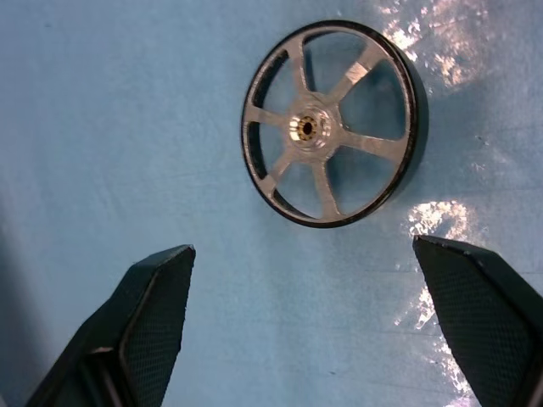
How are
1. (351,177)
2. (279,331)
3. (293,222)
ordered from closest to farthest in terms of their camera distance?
(351,177)
(293,222)
(279,331)

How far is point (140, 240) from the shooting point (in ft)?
0.837

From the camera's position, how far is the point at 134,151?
0.228 meters

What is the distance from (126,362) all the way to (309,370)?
0.191 m

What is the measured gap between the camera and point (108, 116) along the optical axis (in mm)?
226

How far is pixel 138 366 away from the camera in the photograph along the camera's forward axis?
0.066 metres

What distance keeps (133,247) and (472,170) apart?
0.232 metres

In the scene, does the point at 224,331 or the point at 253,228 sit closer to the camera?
the point at 253,228

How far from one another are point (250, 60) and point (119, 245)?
179 millimetres

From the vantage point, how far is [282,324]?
0.225 metres

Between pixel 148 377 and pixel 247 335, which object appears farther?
pixel 247 335

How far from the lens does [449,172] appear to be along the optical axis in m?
0.156

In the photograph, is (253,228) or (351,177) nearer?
(351,177)

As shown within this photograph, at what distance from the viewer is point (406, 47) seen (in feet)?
0.476

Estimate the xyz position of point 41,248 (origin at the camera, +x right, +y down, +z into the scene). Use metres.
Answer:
(-0.214, 0.040, 0.309)

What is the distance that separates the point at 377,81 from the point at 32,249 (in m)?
0.333

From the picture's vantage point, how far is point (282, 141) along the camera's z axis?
180 millimetres

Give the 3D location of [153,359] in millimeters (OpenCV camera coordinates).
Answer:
(-26, 33, 72)

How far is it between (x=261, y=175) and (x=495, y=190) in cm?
11.3

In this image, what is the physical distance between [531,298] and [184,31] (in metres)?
0.195

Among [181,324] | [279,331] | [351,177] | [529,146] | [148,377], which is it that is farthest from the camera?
[279,331]

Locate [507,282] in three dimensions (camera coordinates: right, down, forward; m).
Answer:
(0.049, 0.016, 0.069)

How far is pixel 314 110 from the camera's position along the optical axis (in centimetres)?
15.6
